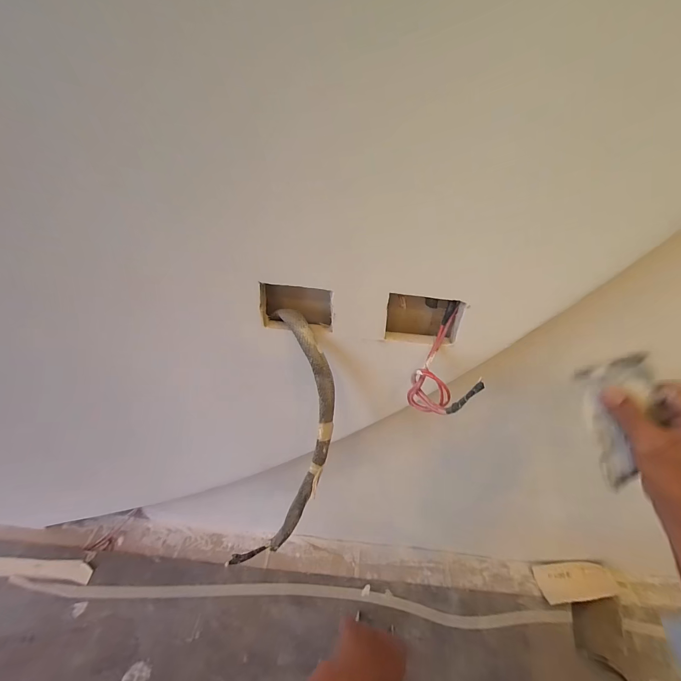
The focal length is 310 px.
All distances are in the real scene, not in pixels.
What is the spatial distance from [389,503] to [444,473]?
134mm

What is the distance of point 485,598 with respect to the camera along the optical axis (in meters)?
0.670

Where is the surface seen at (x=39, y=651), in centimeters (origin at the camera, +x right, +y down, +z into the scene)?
(-54.0, 55.9, 56.5)

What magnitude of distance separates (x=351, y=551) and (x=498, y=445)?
449mm

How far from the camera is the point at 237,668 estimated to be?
22.13 inches

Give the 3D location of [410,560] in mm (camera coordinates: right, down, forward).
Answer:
(161, 506, 723)

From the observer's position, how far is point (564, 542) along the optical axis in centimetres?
73.8

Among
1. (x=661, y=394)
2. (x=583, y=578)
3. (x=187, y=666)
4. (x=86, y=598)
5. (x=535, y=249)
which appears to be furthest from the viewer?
(x=583, y=578)

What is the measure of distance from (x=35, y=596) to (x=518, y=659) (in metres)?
0.947

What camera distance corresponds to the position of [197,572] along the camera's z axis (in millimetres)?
682

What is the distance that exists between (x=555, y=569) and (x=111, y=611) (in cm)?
93.2

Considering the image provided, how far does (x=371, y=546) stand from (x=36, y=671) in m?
0.636

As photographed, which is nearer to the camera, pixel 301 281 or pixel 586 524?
pixel 301 281

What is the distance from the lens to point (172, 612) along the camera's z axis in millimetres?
612

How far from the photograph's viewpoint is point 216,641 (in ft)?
1.936

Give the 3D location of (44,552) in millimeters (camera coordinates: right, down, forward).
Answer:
(-636, 455, 677)

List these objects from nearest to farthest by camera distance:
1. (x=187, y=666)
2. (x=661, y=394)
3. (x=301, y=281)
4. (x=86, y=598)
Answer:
(x=661, y=394) < (x=301, y=281) < (x=187, y=666) < (x=86, y=598)

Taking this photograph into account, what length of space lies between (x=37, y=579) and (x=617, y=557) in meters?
1.238

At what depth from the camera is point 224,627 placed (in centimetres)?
60.6

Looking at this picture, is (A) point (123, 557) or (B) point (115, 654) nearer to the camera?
(B) point (115, 654)

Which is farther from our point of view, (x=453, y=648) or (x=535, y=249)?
(x=453, y=648)

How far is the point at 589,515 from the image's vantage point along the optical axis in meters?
0.729

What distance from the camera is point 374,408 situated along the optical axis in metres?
0.415
